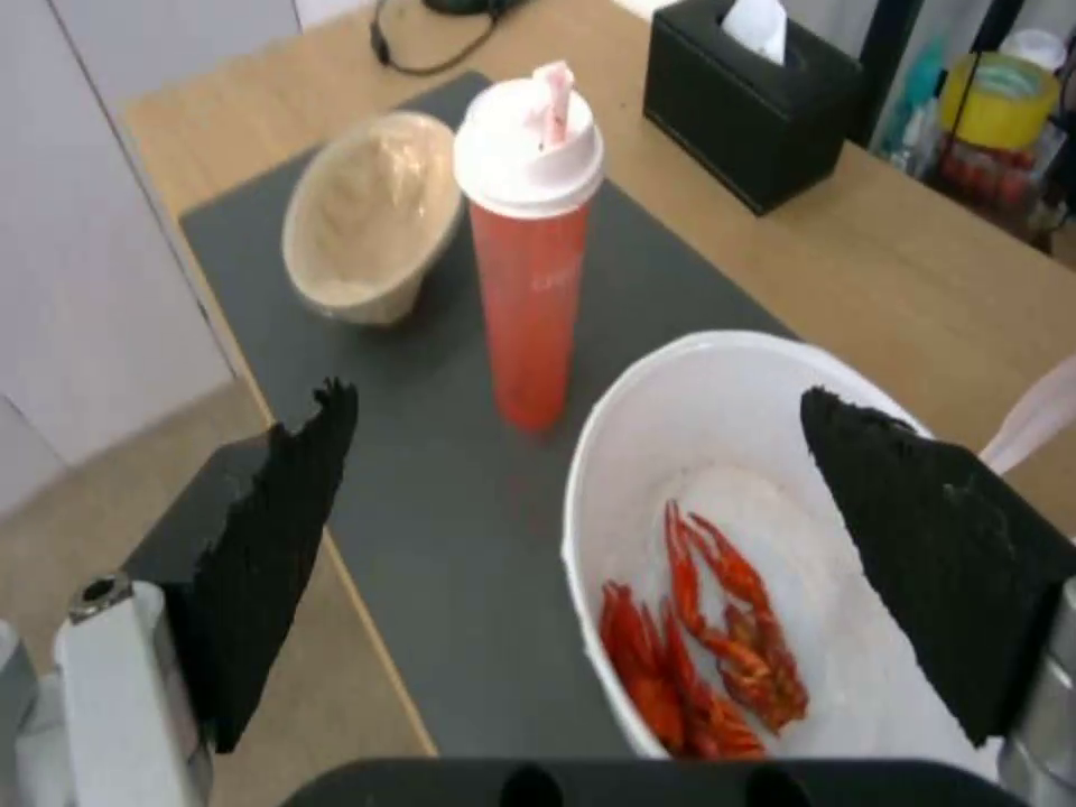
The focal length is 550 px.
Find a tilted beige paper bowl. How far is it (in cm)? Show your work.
Pixel: (369, 218)
Edges: (318, 311), (428, 114)
Span in the image = √((428 − 318)² + (311 − 114)²) = 226 px
Physical span ≈ 21.3 cm
Depth = focal length × physical span / span in the image = 550 × 21.3 / 226 = 51.8 cm
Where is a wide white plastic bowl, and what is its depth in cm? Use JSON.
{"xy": [717, 393], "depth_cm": 38.5}
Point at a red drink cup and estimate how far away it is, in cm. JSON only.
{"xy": [530, 242], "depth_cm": 31.9}
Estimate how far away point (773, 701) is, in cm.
31.7
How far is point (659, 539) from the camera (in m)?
0.398
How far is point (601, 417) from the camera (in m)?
0.339
